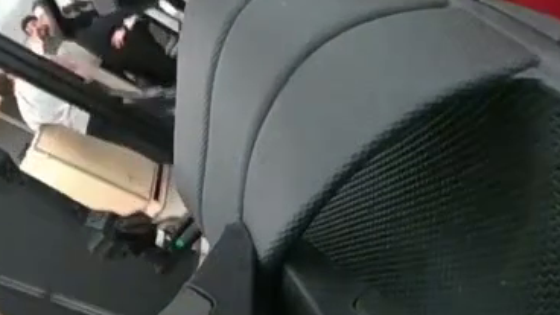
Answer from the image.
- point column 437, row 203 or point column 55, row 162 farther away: point column 55, row 162
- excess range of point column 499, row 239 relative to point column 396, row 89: 4.6 centimeters
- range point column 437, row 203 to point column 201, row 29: 8.1 centimeters
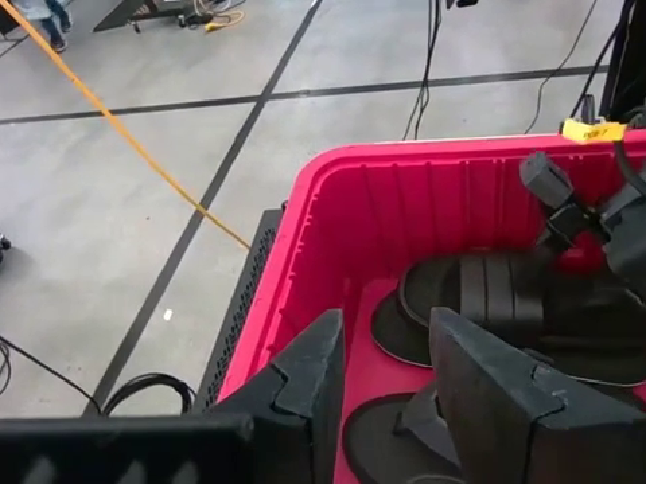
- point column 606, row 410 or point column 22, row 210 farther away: point column 22, row 210
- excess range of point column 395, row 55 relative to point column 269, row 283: 221.5 centimeters
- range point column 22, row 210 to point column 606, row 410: 293.4 centimeters
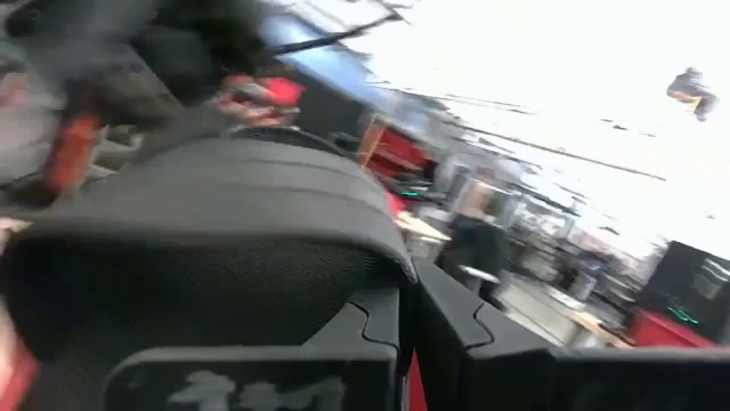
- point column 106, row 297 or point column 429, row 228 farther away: point column 429, row 228
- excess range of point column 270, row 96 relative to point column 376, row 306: 194.3 centimeters
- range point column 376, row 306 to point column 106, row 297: 8.7 centimeters
